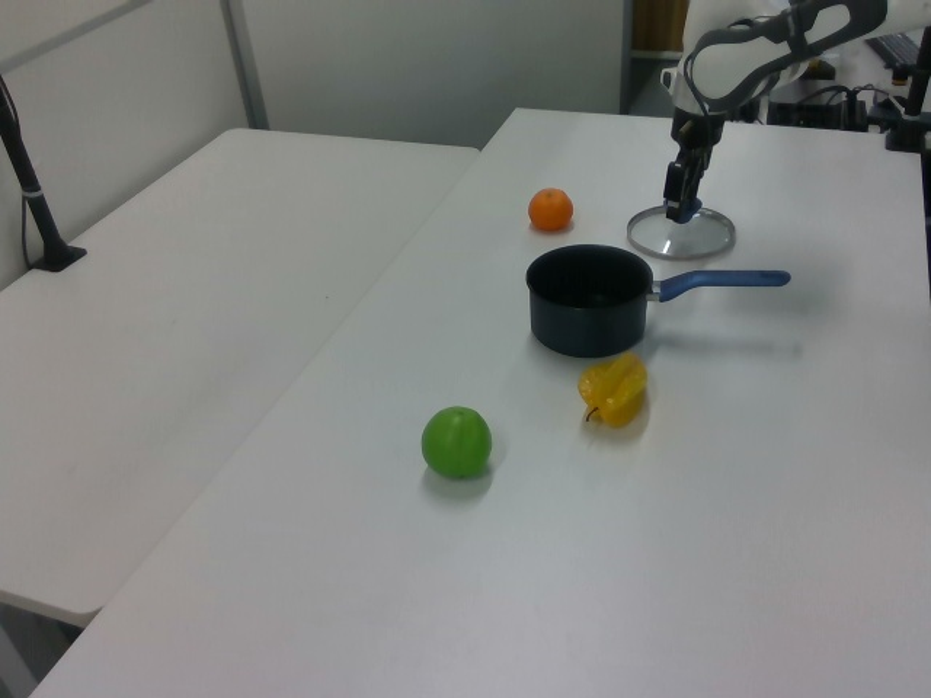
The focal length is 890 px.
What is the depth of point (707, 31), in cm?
120.2
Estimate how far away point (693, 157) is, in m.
1.322
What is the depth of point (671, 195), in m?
1.339
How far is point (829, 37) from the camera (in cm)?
102.0
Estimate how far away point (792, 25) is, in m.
1.041
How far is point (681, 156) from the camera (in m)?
1.326
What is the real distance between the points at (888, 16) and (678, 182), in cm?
38.6
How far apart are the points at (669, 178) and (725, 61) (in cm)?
24.1
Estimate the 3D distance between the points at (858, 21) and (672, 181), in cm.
37.3
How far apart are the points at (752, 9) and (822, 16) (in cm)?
17.0
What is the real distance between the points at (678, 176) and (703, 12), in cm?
23.1
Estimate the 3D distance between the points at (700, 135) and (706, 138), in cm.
1.0
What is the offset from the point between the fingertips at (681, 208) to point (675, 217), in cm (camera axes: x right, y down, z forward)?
-1.9, 2.0, -4.0
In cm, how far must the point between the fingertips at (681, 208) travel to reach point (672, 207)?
5.4
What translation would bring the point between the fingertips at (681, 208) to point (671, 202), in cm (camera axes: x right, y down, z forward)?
-2.8, -0.1, -5.0
